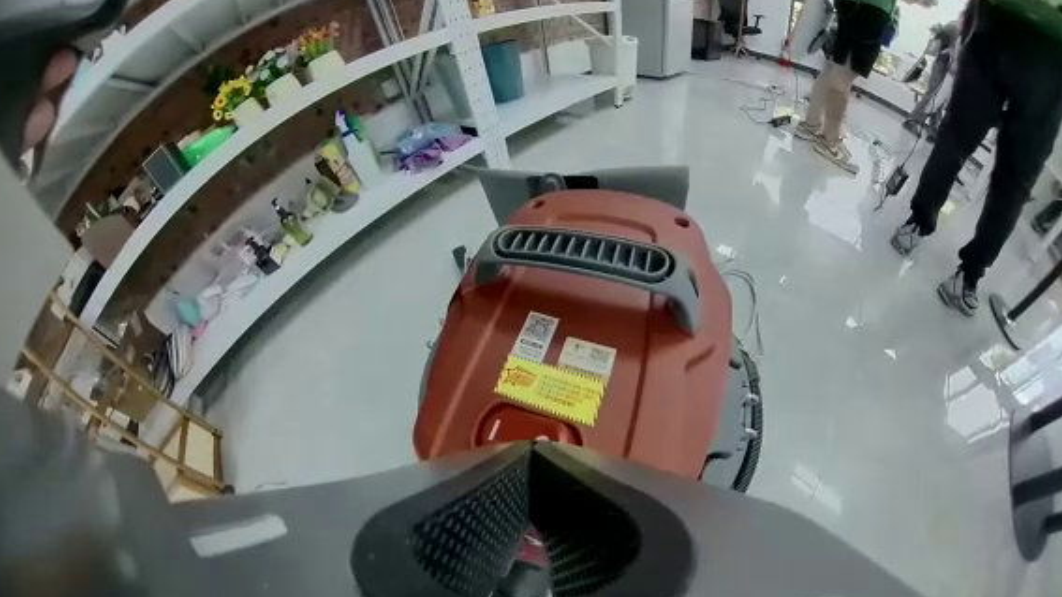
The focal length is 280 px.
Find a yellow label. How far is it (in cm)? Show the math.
Location: (570, 395)
Opposite edges: (501, 375), (600, 404)
Apparent size = √((600 − 501)² + (404 − 375)²) = 103 px
True size ≈ 5.6 cm
Distance = focal length × true size / apparent size = 280 × 5.6 / 103 = 15.2 cm
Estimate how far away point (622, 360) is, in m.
0.151
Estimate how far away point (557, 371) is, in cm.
15.4
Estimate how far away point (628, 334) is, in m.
0.157
